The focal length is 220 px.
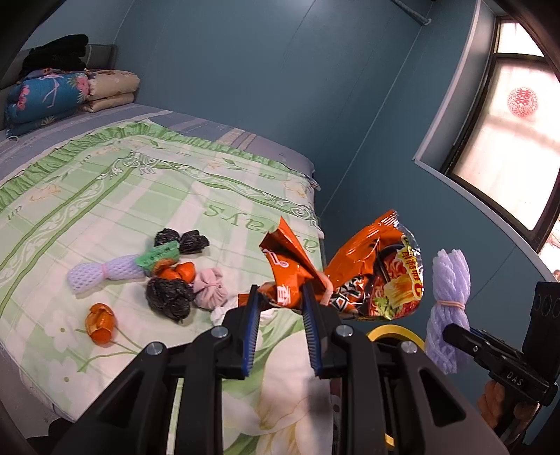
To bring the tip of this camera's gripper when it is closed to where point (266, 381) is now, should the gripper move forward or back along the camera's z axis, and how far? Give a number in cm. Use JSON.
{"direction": "forward", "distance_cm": 14.3}

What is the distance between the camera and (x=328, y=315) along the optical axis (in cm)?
9.2

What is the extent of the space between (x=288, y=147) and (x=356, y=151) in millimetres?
563

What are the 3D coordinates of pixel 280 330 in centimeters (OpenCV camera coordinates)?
(0.0, 16.6, 36.3)

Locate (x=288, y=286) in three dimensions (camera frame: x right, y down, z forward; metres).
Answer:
(0.005, 0.025, 0.110)

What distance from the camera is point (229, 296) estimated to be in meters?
0.384

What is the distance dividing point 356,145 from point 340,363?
179.8cm

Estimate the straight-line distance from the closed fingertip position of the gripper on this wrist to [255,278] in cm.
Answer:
32.2

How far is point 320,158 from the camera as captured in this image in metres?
1.659

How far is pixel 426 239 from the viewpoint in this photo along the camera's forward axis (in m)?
0.633

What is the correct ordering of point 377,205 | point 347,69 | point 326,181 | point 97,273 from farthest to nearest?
point 326,181 > point 347,69 > point 377,205 > point 97,273

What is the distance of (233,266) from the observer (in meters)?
0.448

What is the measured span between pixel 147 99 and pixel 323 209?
1970 mm

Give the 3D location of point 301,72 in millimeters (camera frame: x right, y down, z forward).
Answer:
(164, -1259, 1276)

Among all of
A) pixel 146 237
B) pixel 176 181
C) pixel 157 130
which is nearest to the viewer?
pixel 146 237

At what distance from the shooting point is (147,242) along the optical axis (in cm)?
39.5

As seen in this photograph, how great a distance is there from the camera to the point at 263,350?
319 mm

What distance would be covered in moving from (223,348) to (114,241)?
1.418ft

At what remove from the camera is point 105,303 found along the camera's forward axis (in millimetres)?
251

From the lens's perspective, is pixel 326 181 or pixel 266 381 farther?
pixel 326 181

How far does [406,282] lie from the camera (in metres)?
0.131

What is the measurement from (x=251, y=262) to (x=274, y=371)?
245 millimetres

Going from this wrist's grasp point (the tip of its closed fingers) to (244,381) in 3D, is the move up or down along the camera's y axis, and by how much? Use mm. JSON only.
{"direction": "down", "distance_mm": 176}

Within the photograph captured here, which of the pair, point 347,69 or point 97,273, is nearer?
point 97,273

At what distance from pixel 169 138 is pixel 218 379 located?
1049 millimetres

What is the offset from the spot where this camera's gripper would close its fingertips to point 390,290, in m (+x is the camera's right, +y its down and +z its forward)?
(0.077, 0.001, 0.002)

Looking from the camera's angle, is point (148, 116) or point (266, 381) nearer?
point (266, 381)
